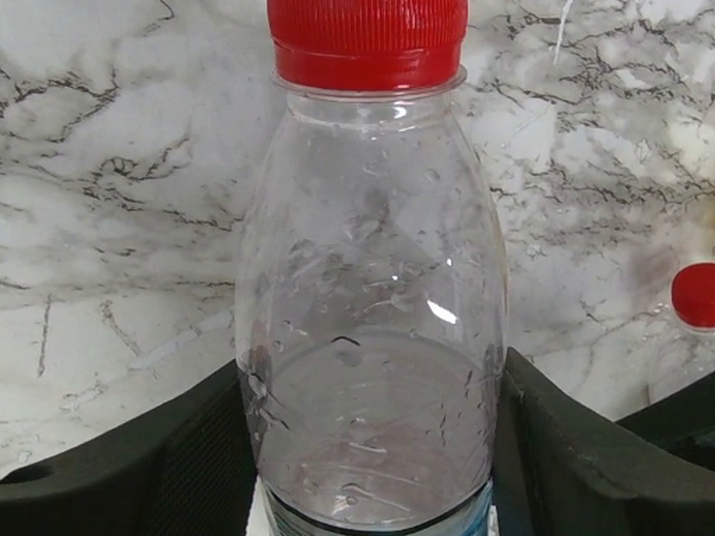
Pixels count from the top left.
How much deeper does point 574,94 sit in the image than point 307,471? Roughly is fine. Reply in plain English.
=> 131 mm farther.
How much deeper does point 0,390 sit in the image than point 129,504? Roughly is fine. Reply in plain English.
=> 141 mm farther.
How much deeper does point 559,307 sit in the image than point 4,314? Roughly is fine. Reply in plain English.
=> 98 mm farther.
distance from camera to point 18,412? Roughly is fine. Reply in plain English.
=> Its depth is about 217 mm.
Measure how far point 129,504 and point 559,307 are from each other. Roughly is fine. Reply in plain English.
=> About 262 mm.
Point 18,412 is how far from point 4,314? Roughly is fine. Reply in plain English.
=> Roughly 40 mm in a straight line.
I'm wondering how far point 0,390 is from point 307,471. Roughly is fine. Reply in plain English.
=> Around 150 mm, point to point.
